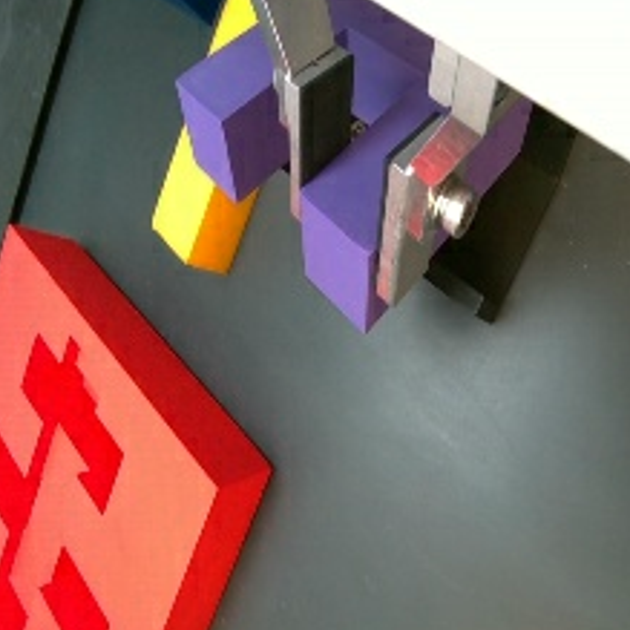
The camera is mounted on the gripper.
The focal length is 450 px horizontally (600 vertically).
point 151,361 distance to camera: 28.7 centimetres
point 64,228 observed depth: 38.5 centimetres
depth to point 481,323: 21.9 centimetres
distance camera to point 317,450: 25.8 centimetres
point 608,346 distance to camera: 19.2 centimetres
point 510,358 depth value: 21.1 centimetres
